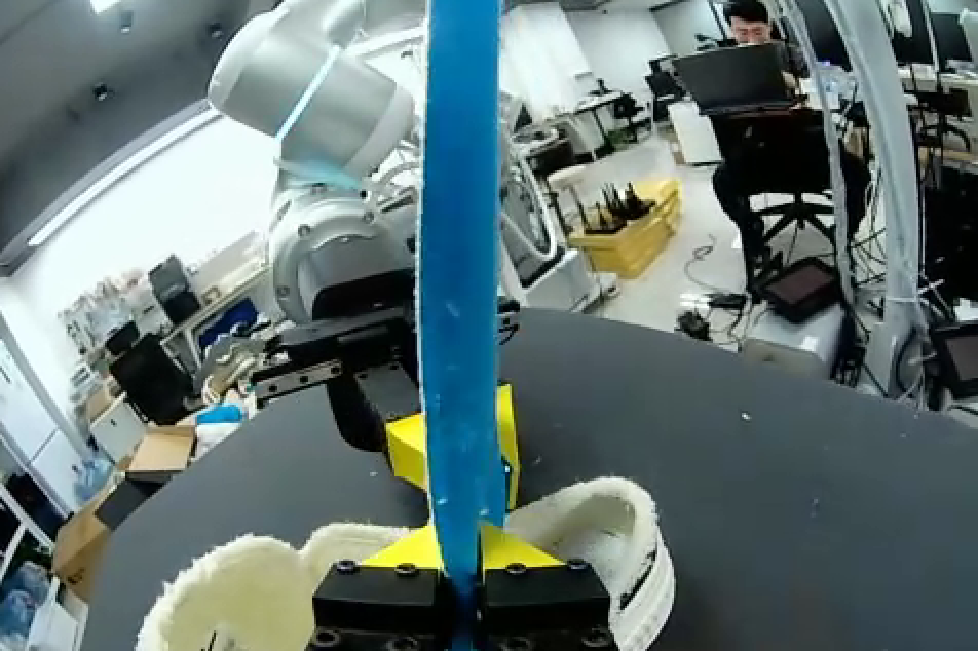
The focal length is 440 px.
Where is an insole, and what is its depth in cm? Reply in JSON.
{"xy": [465, 196], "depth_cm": 6.0}
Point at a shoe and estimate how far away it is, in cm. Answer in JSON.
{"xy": [233, 615], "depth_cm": 10.9}
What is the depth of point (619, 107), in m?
5.278
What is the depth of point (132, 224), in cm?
333.3
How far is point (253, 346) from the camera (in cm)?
133.2
